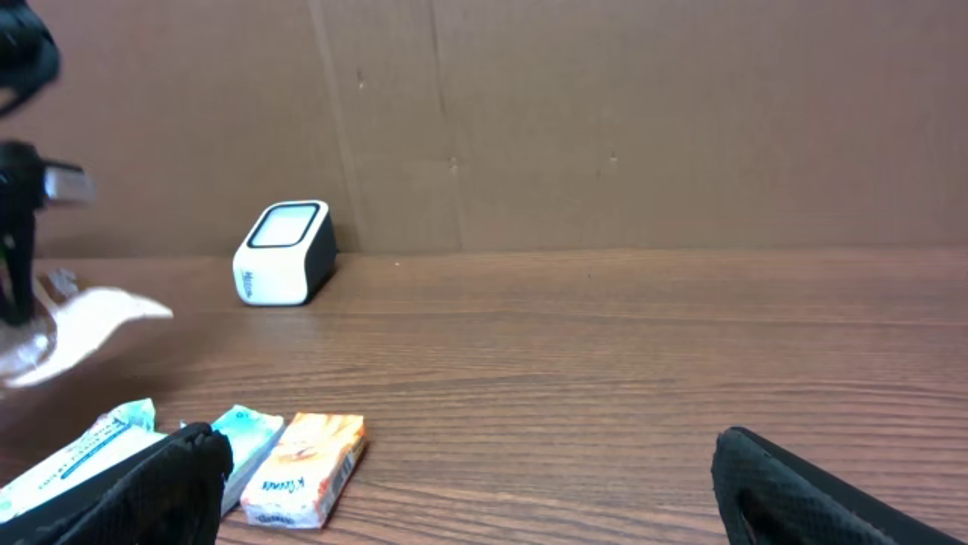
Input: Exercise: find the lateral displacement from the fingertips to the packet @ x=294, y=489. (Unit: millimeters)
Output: 111 left
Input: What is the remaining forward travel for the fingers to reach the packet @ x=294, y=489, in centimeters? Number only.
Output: 13.7
